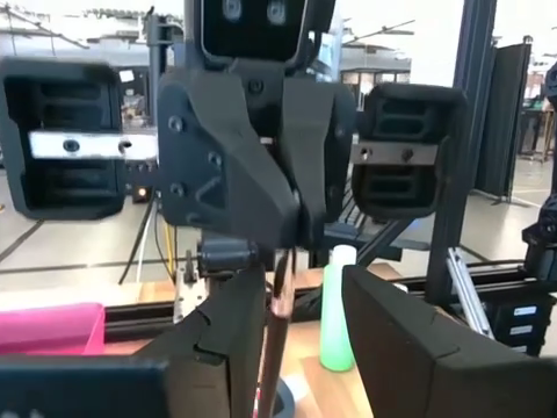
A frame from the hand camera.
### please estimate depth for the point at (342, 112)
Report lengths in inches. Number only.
5.7

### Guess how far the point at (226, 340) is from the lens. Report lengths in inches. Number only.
2.5

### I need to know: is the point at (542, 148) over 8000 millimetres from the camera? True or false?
False

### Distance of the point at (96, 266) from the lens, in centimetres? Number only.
257.0

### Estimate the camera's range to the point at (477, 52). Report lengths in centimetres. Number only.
50.0

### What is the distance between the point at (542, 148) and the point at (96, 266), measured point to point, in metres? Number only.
5.077

